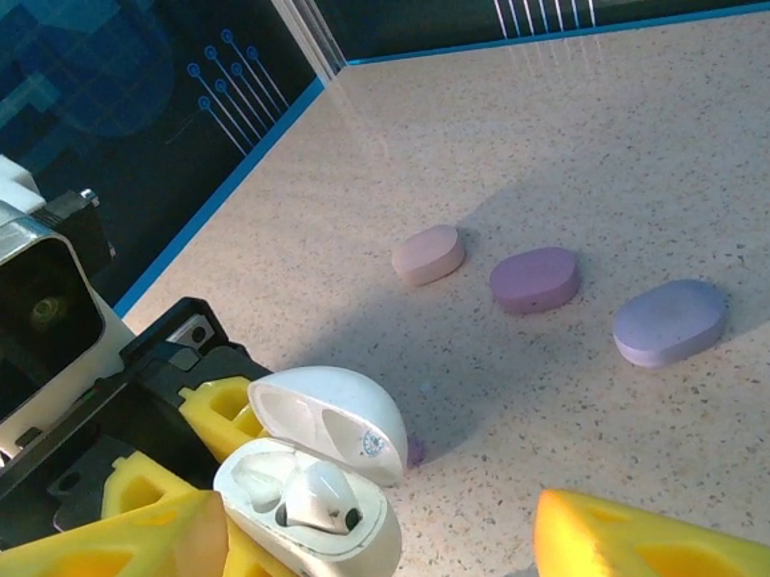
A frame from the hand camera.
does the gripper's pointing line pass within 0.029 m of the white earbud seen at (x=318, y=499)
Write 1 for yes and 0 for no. 1
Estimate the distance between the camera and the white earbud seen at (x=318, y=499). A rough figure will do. 0.11 m.
